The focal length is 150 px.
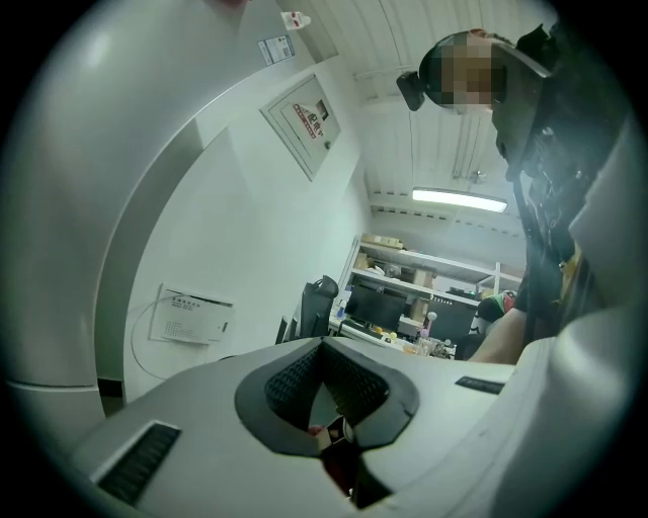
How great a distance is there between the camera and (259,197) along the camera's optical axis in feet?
2.026

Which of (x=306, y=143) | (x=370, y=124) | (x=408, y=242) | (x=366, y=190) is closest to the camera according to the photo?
(x=306, y=143)

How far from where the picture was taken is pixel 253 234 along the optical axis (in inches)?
25.22

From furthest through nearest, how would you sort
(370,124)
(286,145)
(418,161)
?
(418,161), (370,124), (286,145)

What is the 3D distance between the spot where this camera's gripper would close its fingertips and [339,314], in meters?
1.744

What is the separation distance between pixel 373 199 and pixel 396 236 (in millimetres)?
839

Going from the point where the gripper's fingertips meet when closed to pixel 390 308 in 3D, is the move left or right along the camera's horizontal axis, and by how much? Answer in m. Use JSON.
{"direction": "right", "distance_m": 0.726}

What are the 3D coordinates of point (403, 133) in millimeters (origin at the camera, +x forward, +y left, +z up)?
(1335, -930, 1449)

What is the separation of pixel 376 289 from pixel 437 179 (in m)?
1.950

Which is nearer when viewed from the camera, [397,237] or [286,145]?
[286,145]

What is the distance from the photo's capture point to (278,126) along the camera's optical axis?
1.875ft

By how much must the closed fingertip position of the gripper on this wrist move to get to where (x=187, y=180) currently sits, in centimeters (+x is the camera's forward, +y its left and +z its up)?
(25.6, 44.2, 30.7)

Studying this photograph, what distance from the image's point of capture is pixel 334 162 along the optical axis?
3.305ft

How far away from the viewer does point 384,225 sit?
9.261 feet

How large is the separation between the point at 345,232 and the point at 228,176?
1.618 metres

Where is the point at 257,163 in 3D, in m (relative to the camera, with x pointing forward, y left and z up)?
(0.558, 0.274, 0.406)

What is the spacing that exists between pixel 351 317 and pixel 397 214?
2200mm

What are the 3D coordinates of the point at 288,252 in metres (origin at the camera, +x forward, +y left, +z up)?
(0.852, 0.194, 0.037)

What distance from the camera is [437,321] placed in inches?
45.73

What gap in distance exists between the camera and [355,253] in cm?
219.7

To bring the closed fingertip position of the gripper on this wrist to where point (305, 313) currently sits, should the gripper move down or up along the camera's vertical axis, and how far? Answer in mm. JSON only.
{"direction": "down", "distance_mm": 336}

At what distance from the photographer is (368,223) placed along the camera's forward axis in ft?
8.918

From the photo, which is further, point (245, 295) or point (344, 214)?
point (344, 214)

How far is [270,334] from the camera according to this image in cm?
86.8

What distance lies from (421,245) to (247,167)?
3040 millimetres

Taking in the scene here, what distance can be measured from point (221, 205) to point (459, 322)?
1.918 meters
